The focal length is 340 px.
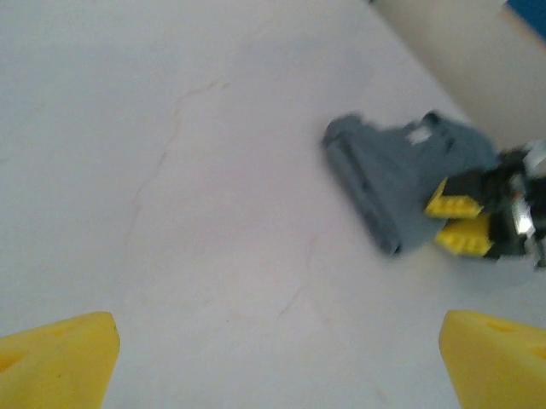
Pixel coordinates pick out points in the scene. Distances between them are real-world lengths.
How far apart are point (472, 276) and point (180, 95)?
0.39m

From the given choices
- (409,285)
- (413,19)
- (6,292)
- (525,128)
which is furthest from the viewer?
(413,19)

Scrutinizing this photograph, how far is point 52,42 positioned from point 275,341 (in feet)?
1.19

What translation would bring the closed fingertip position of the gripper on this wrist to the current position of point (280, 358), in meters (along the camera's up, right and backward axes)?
(-0.086, 0.004, -0.169)

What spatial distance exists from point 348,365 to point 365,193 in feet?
0.57

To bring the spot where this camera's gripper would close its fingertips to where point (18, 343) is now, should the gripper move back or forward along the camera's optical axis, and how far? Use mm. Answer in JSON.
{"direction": "back", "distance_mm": 20}

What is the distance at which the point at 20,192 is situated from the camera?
0.26 m

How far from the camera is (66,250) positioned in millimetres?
247

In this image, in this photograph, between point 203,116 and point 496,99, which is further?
point 496,99

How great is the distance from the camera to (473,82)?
1.973 ft

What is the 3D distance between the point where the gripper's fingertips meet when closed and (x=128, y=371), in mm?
181

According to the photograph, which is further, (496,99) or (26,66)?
(496,99)

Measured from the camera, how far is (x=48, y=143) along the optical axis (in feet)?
0.93

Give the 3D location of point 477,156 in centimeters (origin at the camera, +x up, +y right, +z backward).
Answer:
(6.3, 26.7, -43.6)

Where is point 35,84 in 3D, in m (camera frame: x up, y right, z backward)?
(0.111, -0.220, -0.307)

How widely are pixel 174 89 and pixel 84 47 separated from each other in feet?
0.33

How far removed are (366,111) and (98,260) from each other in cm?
38.4

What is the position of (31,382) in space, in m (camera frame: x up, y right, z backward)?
(-0.034, -0.046, -0.064)

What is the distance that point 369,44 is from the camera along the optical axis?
1.882 ft

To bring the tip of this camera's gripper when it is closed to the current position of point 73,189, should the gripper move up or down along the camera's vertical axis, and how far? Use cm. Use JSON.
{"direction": "up", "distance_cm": 4.7}

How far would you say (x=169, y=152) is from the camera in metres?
0.32

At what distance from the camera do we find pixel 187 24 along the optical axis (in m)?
0.43

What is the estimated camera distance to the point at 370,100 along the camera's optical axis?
487mm

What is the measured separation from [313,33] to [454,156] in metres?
0.29

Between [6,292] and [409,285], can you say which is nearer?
[6,292]

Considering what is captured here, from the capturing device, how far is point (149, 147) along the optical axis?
31.8cm

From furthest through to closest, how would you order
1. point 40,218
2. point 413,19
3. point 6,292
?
point 413,19, point 40,218, point 6,292
